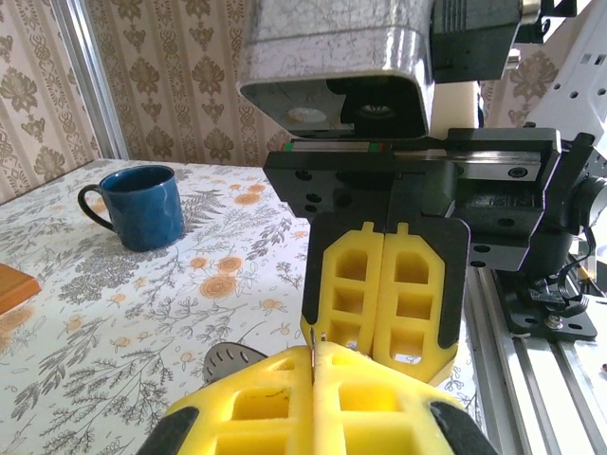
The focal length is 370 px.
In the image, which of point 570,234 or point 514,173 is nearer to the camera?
point 514,173

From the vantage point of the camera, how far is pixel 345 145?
5.54 inches

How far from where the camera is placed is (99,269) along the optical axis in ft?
1.44

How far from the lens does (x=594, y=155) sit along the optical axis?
11.87 inches

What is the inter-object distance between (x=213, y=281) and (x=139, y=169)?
19.8 centimetres

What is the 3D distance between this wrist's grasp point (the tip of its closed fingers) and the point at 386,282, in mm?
38

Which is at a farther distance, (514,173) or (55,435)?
(55,435)

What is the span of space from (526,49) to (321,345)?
2.120 feet

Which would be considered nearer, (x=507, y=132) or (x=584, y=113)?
(x=507, y=132)

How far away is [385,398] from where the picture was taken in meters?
0.07

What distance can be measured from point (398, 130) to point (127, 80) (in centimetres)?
80.1

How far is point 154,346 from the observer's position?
333 mm

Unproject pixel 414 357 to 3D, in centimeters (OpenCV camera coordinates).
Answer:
(3.4, 4.1, 11.7)

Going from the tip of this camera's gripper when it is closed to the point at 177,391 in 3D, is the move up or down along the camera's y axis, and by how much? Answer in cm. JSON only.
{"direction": "down", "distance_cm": 9.5}

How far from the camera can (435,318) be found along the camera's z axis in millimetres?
112

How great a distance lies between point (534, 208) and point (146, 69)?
0.78 metres

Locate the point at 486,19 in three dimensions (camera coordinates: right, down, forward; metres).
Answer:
(0.035, -0.041, 0.072)

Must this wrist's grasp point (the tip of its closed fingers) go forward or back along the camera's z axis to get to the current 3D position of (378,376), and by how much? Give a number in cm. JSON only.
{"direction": "back", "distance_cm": 2.1}

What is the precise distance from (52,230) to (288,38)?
57.6 centimetres

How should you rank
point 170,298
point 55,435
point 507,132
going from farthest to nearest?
point 170,298 → point 55,435 → point 507,132

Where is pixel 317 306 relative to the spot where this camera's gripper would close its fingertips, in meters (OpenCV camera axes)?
(0.002, -0.008, 0.031)

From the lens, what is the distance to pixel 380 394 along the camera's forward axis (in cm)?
7.2

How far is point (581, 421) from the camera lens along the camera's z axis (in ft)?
0.85

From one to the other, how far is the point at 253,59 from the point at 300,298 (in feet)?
1.06

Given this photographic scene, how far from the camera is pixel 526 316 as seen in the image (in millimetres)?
336

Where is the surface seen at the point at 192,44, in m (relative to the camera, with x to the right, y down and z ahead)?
(-0.212, -0.340, 0.677)

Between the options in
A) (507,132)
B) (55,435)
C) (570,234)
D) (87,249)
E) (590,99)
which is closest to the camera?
(507,132)
